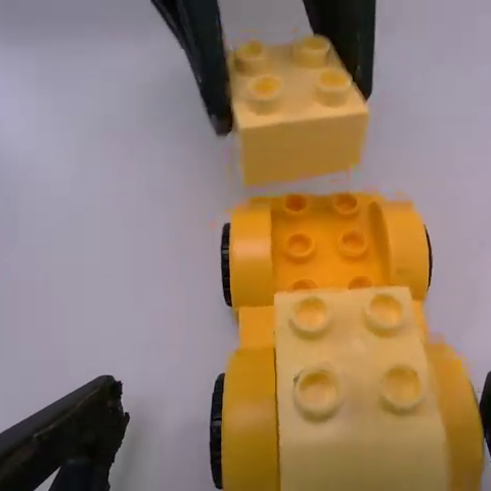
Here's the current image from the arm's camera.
Which way should I jog the tool to line it up with the curved yellow block seen at [249, 447], left or right?
=> From what I can see, left.
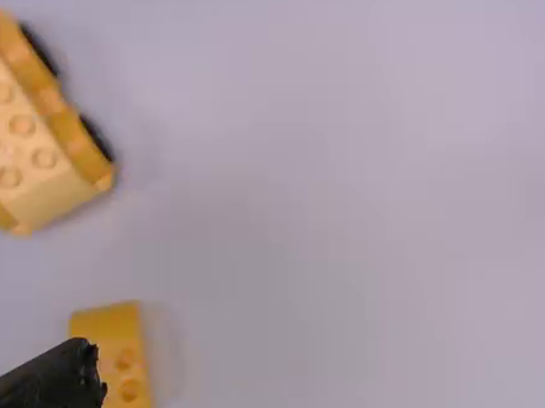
Which way should I jog the tool to line it up with the curved yellow block seen at [30, 163], left or right?
=> From what I can see, left.
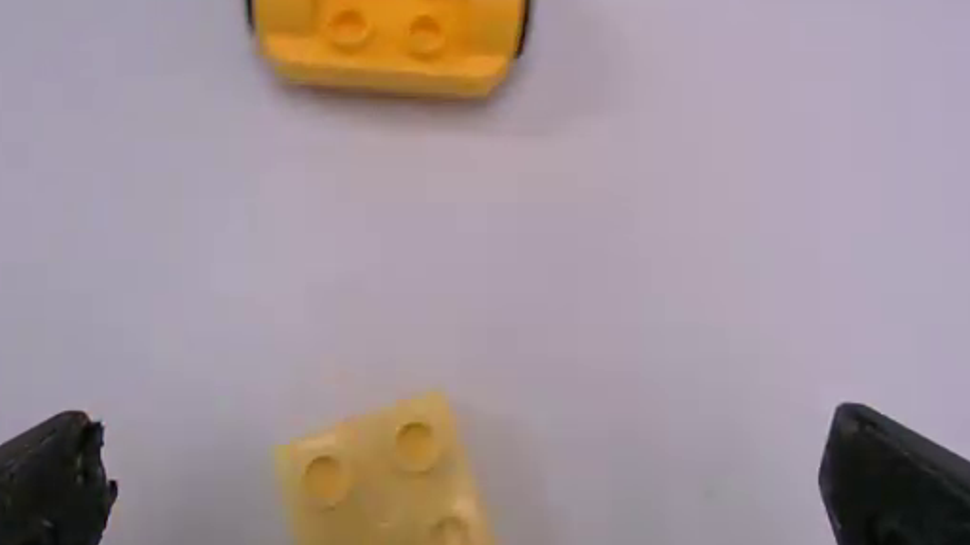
Which way should I jog the tool to line it up with the yellow block seen at [391, 530], left or right?
=> From what I can see, left.
